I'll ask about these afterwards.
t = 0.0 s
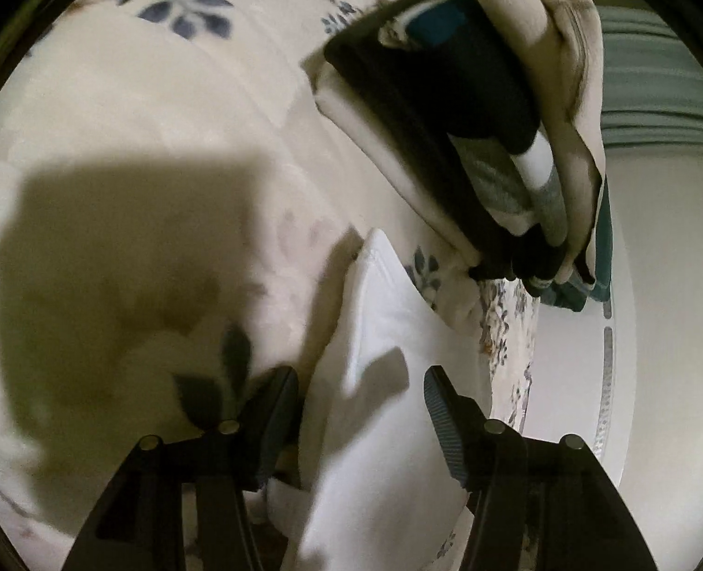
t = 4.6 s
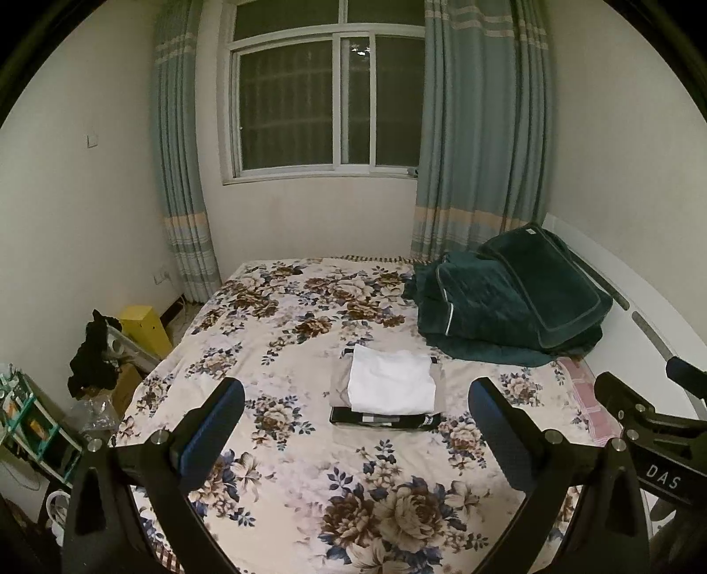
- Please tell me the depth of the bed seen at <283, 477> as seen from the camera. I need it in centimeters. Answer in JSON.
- {"result_cm": 56}
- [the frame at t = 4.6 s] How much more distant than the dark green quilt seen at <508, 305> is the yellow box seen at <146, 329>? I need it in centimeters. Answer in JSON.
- {"result_cm": 37}
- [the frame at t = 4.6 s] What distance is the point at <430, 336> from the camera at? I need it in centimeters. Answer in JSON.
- {"result_cm": 102}
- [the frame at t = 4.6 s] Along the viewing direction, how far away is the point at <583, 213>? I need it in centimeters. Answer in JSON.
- {"result_cm": 106}
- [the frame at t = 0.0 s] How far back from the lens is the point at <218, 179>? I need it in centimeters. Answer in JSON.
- {"result_cm": 11}
